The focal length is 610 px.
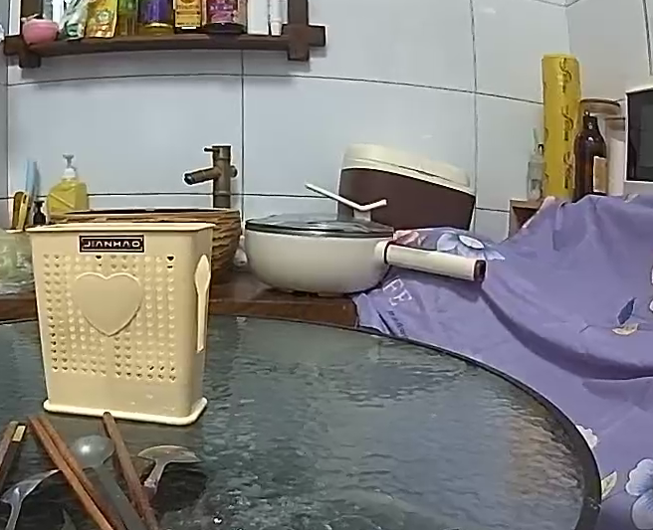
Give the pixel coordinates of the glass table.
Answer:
(374,434)

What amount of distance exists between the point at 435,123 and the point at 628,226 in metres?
0.616

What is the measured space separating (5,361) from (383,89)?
3.776 feet

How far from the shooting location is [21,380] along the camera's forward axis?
0.540 meters

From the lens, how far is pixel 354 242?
106.0cm

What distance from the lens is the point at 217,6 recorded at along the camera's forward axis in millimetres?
1292

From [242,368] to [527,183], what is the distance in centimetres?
116.0

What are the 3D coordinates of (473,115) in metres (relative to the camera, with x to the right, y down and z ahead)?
(0.388, -0.385, 1.523)

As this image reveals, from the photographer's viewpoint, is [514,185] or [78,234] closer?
[78,234]

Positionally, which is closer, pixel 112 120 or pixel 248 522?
pixel 248 522

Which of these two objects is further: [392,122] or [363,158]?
[392,122]

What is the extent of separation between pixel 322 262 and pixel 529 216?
0.698 metres

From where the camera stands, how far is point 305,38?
1.394 meters

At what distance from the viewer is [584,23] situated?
1.436 metres

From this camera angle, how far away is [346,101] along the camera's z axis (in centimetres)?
147.9

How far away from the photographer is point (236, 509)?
0.340 metres

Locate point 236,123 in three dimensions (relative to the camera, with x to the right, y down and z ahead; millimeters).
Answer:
(-205, -343, 1449)

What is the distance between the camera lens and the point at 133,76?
1.402 metres
